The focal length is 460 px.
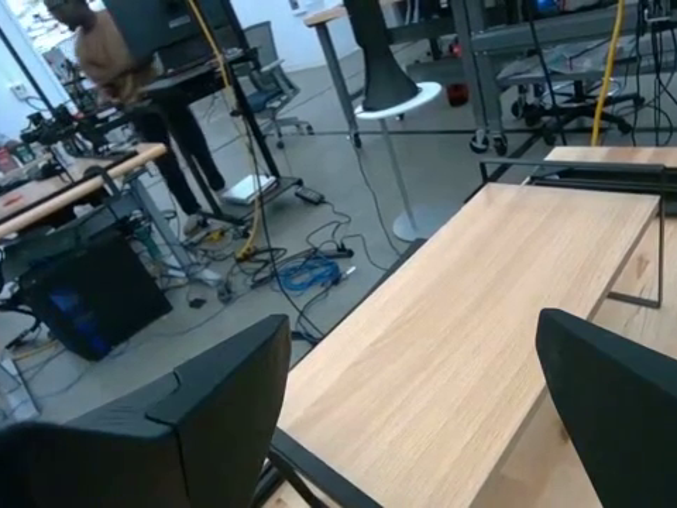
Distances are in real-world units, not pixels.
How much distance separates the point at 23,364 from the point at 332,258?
1796mm

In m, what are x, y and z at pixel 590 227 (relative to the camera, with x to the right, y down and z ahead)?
(0.248, -0.026, 0.431)

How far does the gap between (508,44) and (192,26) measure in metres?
1.70

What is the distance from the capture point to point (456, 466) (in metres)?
0.28

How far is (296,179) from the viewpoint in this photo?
3265 millimetres

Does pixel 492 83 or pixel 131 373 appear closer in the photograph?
pixel 131 373

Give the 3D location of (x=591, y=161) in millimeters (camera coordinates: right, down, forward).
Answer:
(454, -166, 783)

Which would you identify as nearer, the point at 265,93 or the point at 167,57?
the point at 167,57

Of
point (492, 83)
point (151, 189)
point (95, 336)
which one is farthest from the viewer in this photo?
point (151, 189)

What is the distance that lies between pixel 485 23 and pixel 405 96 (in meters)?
0.86

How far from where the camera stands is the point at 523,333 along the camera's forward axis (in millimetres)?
351

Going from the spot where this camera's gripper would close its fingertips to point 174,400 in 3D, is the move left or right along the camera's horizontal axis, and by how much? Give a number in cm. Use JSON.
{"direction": "left", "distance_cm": 4.3}

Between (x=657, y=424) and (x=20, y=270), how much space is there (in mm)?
2596

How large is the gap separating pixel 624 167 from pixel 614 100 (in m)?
2.29

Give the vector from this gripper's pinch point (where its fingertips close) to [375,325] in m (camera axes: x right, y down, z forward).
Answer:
(0.017, 0.046, 0.314)

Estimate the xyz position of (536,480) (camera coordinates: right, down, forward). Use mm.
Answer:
(180, 205, 396)

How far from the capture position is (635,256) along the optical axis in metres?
0.59

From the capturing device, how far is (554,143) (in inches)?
105.94

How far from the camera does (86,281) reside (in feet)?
7.53

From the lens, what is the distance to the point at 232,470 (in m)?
0.08

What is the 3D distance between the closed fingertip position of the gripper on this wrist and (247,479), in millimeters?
48

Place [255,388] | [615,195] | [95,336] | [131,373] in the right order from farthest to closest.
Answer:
[95,336] > [131,373] > [615,195] > [255,388]

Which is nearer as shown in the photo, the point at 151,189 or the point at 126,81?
the point at 126,81

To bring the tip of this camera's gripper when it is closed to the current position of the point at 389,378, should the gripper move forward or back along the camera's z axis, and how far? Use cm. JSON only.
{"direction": "forward", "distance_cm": 25.3}

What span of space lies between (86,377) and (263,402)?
2.57 metres

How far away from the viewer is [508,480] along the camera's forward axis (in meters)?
0.41

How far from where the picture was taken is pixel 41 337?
2.81 metres
